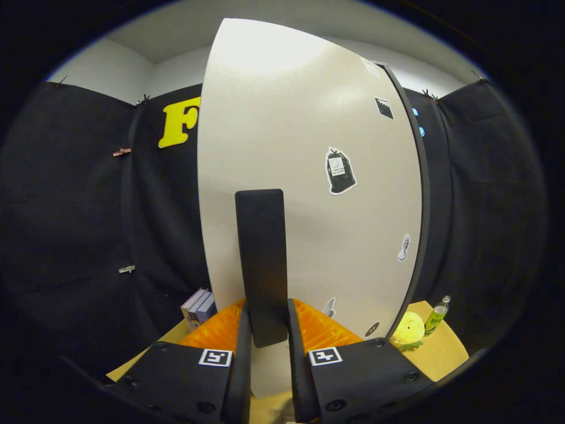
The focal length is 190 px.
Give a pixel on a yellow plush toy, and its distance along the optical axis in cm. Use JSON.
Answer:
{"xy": [408, 327], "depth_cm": 46.7}

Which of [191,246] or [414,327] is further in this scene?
[191,246]

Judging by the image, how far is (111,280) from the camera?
0.582 metres

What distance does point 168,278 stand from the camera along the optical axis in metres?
0.781

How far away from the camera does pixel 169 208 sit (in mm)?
784

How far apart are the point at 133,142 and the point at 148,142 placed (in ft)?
0.341

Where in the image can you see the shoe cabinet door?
(314,117)

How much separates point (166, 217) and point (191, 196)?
0.541 feet

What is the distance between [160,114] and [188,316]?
1098 millimetres

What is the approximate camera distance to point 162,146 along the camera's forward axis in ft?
2.565

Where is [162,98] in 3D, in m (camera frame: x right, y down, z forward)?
(-0.678, -0.779, 0.769)

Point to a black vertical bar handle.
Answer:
[259,247]

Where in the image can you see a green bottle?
(438, 315)

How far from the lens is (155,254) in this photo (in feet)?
2.540

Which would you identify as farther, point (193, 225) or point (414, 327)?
point (193, 225)

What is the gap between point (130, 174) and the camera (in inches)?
29.19

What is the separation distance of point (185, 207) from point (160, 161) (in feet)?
1.004

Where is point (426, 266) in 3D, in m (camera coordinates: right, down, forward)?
(0.860, 0.351, 0.860)

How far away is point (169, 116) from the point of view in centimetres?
77.6

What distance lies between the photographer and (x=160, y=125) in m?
0.774

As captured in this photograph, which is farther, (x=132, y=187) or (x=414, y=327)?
(x=132, y=187)

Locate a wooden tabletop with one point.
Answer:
[440, 357]
